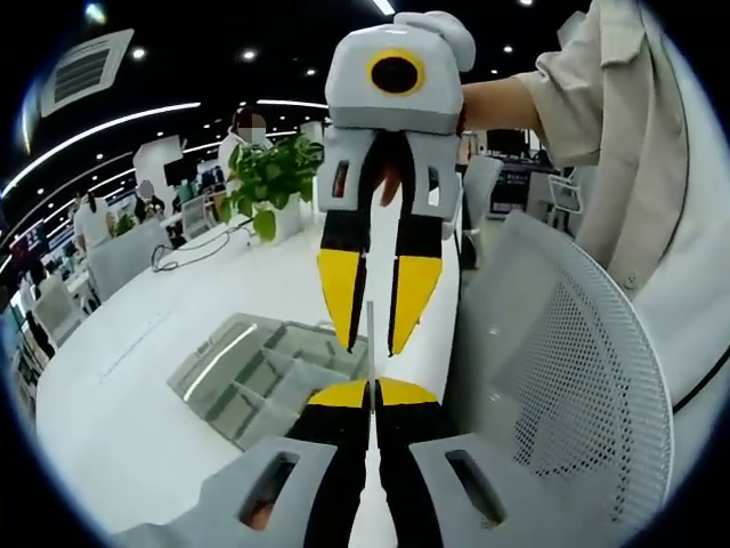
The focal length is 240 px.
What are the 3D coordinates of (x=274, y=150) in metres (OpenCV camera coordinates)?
(-0.278, -0.354, 0.589)

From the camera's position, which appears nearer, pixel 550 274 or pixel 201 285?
pixel 550 274

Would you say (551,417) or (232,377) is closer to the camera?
(551,417)

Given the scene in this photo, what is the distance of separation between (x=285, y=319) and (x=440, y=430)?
1.100 ft

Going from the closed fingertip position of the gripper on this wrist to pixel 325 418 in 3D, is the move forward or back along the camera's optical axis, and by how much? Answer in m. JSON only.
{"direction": "back", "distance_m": 0.045}

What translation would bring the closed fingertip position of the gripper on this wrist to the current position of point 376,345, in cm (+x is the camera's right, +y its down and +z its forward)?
(0.4, 3.2, 17.6)

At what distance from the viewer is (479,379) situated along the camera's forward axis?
21.4 cm

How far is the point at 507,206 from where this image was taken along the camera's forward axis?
253.9 cm

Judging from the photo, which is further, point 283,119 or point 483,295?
point 283,119

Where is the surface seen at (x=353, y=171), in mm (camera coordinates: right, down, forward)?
(-10, -56, 125)

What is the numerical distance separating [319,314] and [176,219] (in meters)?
2.983

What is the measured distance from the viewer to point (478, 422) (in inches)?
6.89

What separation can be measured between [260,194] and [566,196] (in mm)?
2132

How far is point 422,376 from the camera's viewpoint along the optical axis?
0.241 meters

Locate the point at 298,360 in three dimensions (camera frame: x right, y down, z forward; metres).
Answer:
(-0.071, 0.085, 0.217)

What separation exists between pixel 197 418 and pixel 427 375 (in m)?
0.283

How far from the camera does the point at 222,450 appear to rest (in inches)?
6.45

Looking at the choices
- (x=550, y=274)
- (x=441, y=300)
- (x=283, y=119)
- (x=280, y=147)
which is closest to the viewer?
(x=550, y=274)

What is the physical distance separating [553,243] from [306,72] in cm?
531.8

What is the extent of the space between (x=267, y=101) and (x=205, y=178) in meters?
2.165

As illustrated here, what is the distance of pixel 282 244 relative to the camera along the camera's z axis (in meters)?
0.654

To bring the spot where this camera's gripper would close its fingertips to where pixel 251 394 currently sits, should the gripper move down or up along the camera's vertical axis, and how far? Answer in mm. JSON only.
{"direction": "down", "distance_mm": 57}

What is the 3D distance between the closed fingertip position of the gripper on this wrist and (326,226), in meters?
0.086

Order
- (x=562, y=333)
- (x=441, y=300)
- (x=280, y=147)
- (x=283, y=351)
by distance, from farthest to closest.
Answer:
1. (x=280, y=147)
2. (x=441, y=300)
3. (x=283, y=351)
4. (x=562, y=333)

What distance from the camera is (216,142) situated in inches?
165.81

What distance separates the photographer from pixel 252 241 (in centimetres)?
72.2

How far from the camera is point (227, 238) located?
2.703 feet
